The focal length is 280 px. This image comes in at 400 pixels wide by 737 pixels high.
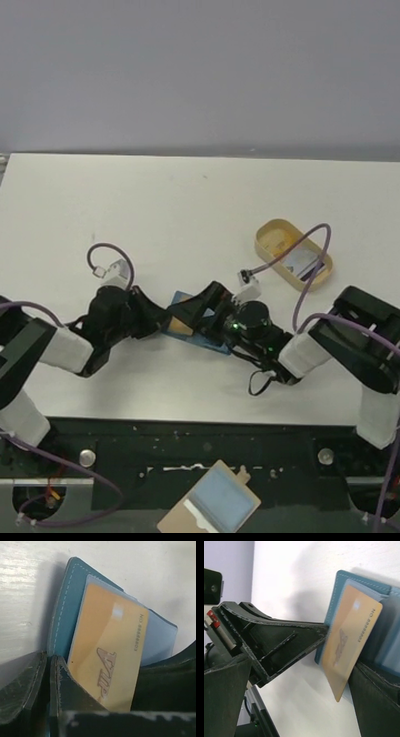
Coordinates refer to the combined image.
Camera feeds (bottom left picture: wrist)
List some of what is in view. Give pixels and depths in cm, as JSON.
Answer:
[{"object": "orange card", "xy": [107, 651], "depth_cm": 16.5}]

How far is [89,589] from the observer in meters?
0.16

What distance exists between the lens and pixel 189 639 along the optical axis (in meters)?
0.32

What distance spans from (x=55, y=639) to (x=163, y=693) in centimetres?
9.2

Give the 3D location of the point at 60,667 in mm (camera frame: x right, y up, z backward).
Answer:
(-16, -12, -120)

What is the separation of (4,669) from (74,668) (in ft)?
0.12

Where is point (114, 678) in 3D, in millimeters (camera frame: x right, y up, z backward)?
(9, -23, -170)

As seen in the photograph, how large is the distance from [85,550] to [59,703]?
119mm

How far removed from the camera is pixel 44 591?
0.493ft

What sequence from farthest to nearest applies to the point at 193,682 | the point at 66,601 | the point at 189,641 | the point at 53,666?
the point at 189,641
the point at 193,682
the point at 66,601
the point at 53,666

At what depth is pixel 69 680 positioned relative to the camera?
0.339ft

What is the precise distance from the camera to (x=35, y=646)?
148 millimetres

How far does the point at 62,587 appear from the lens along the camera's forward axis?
0.489ft

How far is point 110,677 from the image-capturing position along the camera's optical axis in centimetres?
16.8

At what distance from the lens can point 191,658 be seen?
212 millimetres

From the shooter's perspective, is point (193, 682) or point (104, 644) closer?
point (104, 644)

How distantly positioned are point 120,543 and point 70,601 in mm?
79

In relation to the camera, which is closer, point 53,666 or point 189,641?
point 53,666
